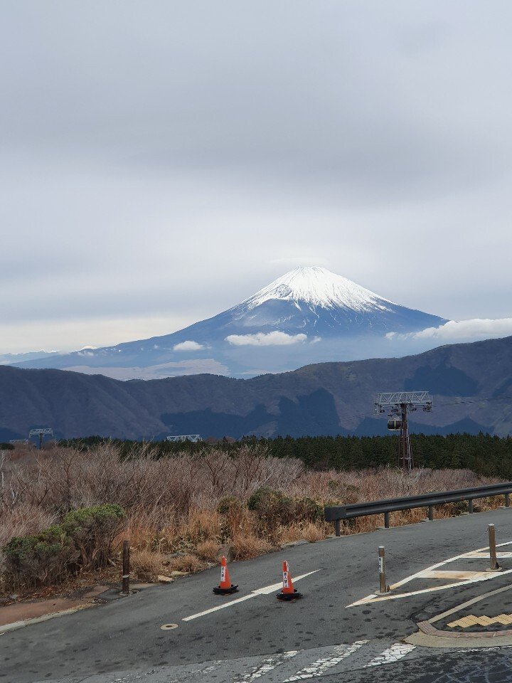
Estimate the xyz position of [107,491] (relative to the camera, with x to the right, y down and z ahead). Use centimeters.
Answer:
(-411, 417, 1836)

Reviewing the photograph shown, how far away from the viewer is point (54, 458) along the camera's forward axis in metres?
26.6

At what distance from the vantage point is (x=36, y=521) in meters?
14.8

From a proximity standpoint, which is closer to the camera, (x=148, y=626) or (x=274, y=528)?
(x=148, y=626)

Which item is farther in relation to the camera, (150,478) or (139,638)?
(150,478)

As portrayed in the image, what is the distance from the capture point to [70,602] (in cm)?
1077

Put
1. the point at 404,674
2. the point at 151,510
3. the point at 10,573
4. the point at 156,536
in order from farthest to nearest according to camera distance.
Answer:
1. the point at 151,510
2. the point at 156,536
3. the point at 10,573
4. the point at 404,674

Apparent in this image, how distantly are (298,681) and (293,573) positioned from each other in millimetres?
4999

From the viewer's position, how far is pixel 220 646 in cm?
822

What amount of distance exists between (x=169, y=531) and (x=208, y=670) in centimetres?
749

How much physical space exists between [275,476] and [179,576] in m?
13.4

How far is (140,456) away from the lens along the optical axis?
70.5 feet

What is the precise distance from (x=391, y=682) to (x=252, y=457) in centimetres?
1797

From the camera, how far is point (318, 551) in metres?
13.8

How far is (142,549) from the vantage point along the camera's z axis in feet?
44.9

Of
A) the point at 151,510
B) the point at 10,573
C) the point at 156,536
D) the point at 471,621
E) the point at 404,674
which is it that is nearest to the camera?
the point at 404,674

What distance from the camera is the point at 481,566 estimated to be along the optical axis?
11383mm

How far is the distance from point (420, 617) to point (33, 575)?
21.9ft

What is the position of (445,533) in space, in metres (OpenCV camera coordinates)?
(4.41, 4.46, 15.39)

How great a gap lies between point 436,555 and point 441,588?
2.69 m

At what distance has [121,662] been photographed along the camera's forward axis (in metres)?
7.89

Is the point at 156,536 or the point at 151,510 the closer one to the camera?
the point at 156,536

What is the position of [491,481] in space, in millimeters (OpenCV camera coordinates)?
(28207, 16770, 79438)
